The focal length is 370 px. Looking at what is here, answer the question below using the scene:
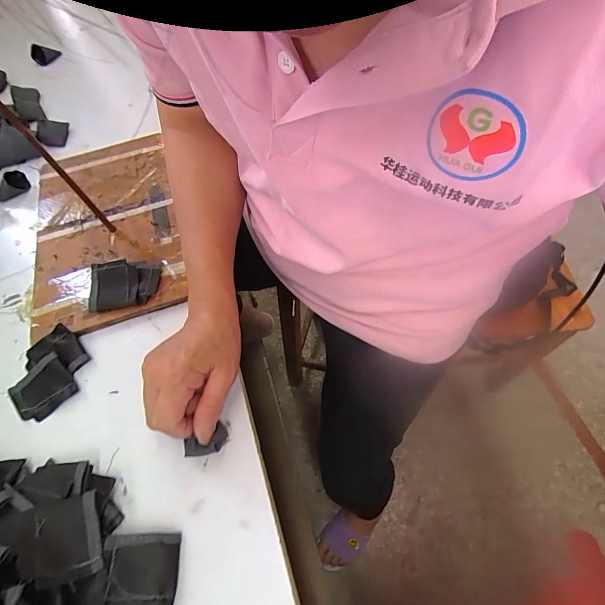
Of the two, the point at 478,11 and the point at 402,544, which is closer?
the point at 478,11

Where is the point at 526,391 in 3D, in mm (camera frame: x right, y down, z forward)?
(642, 254, 1045)

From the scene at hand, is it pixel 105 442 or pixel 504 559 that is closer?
pixel 105 442

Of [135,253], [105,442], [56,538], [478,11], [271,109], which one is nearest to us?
[478,11]

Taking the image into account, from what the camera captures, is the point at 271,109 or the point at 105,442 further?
the point at 105,442

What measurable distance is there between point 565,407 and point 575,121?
3.686 feet

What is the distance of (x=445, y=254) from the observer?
0.331 m

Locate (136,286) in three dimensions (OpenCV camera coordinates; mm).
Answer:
(-168, -16, 369)

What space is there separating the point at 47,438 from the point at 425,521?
880 mm

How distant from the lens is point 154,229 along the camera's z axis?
16.21 inches

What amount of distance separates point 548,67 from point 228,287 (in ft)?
0.858

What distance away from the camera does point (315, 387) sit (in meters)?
1.072

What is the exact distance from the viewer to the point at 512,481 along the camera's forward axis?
934 millimetres

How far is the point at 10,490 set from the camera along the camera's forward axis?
275 mm

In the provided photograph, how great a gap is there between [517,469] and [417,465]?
0.852ft

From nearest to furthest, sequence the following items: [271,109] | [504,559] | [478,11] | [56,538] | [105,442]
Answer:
[478,11], [271,109], [56,538], [105,442], [504,559]

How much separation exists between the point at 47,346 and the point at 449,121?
383mm

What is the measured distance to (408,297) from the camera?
0.374 m

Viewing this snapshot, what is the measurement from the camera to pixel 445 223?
9.91 inches

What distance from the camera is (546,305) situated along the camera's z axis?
63.9cm

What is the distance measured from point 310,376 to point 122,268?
80.3 cm

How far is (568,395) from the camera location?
3.377 feet

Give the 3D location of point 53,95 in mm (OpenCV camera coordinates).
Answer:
(-429, -357, 630)
